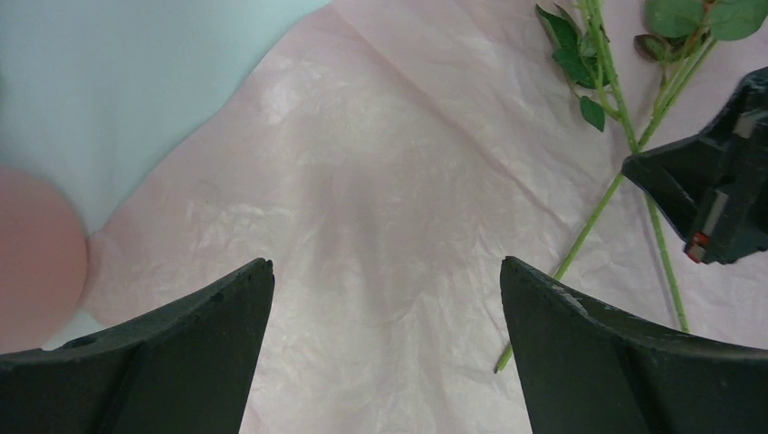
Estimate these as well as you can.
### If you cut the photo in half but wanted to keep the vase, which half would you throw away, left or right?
Right

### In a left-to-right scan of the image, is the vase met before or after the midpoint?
Before

